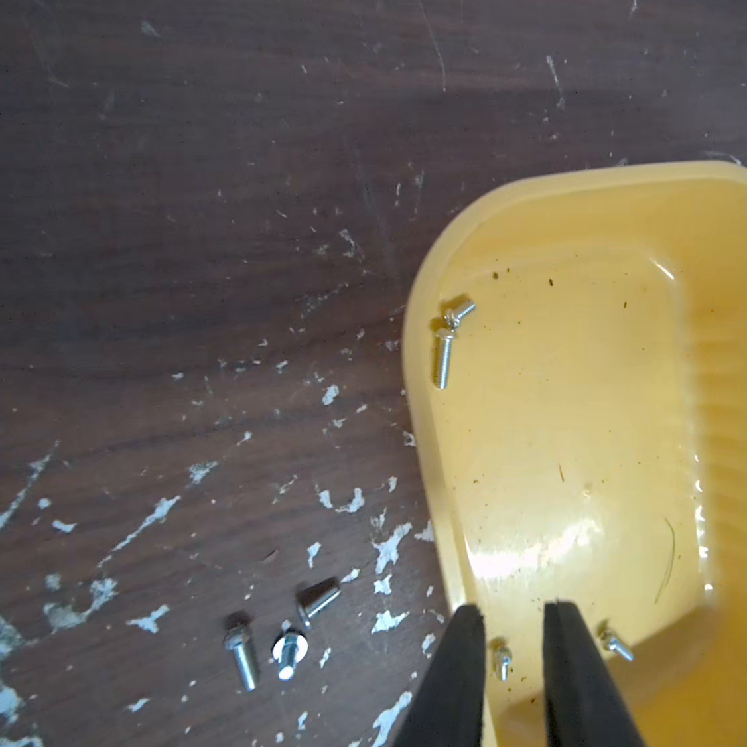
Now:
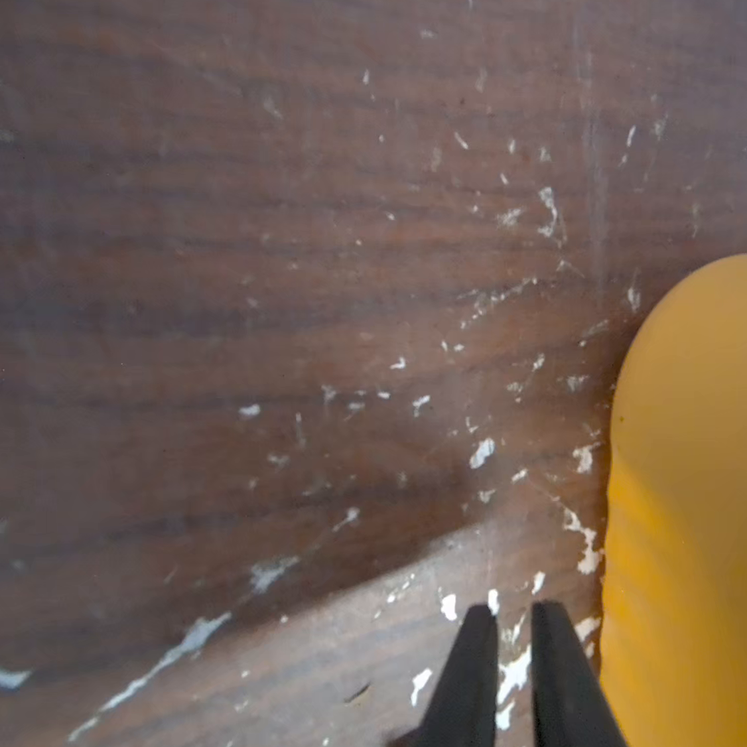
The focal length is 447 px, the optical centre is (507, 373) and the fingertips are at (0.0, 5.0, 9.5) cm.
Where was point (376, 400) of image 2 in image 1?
[252, 365]
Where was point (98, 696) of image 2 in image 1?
[111, 541]
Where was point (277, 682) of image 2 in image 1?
[215, 543]
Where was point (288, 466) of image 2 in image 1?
[204, 406]
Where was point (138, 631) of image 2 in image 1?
[129, 503]
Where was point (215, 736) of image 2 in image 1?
[180, 574]
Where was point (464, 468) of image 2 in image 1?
[319, 405]
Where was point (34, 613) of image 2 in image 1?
[75, 490]
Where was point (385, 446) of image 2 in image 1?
[262, 393]
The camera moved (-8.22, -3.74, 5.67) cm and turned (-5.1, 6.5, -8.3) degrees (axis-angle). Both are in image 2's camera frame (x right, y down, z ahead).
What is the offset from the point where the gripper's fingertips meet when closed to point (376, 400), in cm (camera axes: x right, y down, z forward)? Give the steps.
In image 1: (252, 365)
Lens distortion: small
With the camera's turn undone = (252, 365) rotated by (5.1, -6.5, 8.3) degrees = (184, 279)
Disparity in x = 184 - 376 = -192 px
Pixels from centre = 184 - 507 = -323 px
Depth = (focal length * move right - pixels from centre * move ahead) / disparity = (447 * (-8.22) - (-323) * 5.67) / (-192) = (-3674.34 - (-1831.41)) / (-192) = -1842.93 / (-192) = 9.6 cm
Right of the camera = (x - centre x) * depth / focal length = (376 - 507) * 9.6 / 447 = -2.8 cm
Down from the camera = (y - centre y) * depth / focal length = (400 - 373) * 9.6 / 447 = 0.6 cm
From the fingertips = (right, down, depth) - fingertips = (-2.8, 0.6, 9.6) - (0.0, 5.0, 9.5) = (-2.8, -4.4, 0.1) cm
Between the fingers? no
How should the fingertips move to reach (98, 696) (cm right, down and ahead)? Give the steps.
In image 1: (111, 541)
Lens distortion: small
With the camera's turn undone = (111, 541) rotated by (5.1, -6.5, 8.3) degrees = (2, 447)
Disparity in y = 447 - 696 = -249 px
Pixels from centre = 447 - 373 = 74 px
Depth = (focal length * move down - pixels from centre * move ahead) / disparity = (447 * (-3.74) - 74 * 5.67) / (-249) = (-1671.78 - 419.58) / (-249) = -2091.36 / (-249) = 8.4 cm
Right of the camera ≈ -7.7 cm
Down from the camera ≈ 5.7 cm
From the fingertips = (right, down, depth) - fingertips = (-7.7, 5.7, 8.4) - (0.0, 5.0, 9.5) = (-7.7, 0.7, -1.1) cm
Between the fingers? no
